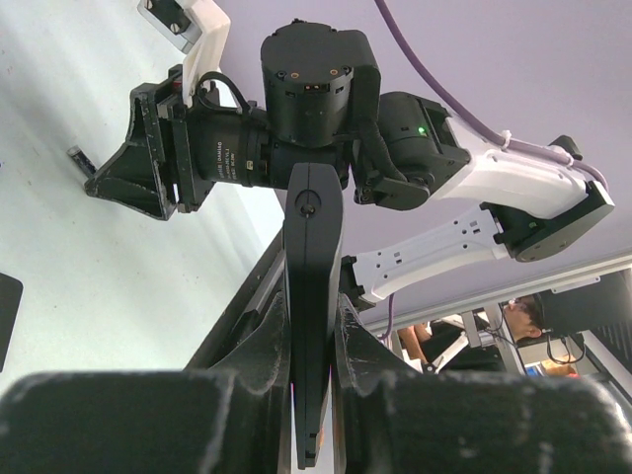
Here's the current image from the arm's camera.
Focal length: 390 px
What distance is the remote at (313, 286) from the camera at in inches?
3.6 inches
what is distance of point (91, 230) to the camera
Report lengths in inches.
12.3 inches
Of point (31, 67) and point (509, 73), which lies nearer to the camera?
Point (31, 67)
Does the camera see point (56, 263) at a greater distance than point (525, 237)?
Nope
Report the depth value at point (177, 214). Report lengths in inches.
17.3 inches
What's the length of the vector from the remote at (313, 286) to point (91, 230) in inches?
11.4 inches
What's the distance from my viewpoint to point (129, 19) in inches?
18.6 inches
